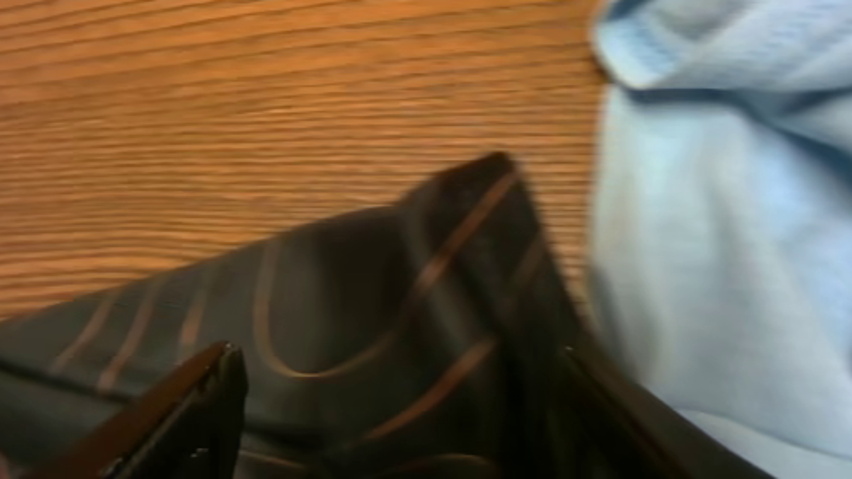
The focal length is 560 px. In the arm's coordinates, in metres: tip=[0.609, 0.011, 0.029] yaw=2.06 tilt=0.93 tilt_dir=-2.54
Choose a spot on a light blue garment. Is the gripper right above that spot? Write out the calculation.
Light blue garment: pixel (769, 290)
Where the gripper would land: (414, 392)
Error right in the picture ≈ 0.069 m
Error up in the picture ≈ 0.015 m
Picture right, in the arm's axes = (cos(yaw), sin(yaw)) = (cos(2.06), sin(2.06)) = (-0.470, 0.883)
Picture up, in the arm's axes = (-sin(yaw), cos(yaw)) = (-0.883, -0.470)
Move = error right × picture right + error up × picture up = 0.069 × (-0.470, 0.883) + 0.015 × (-0.883, -0.470) = (-0.046, 0.054) m
Goal = tip + move = (0.609, 0.011) + (-0.046, 0.054) = (0.563, 0.065) m
Distance to move = √((-0.046)² + 0.054²) = 0.071 m
Lined up (within 0.02 m)? 0.071 ≥ 0.02, so no
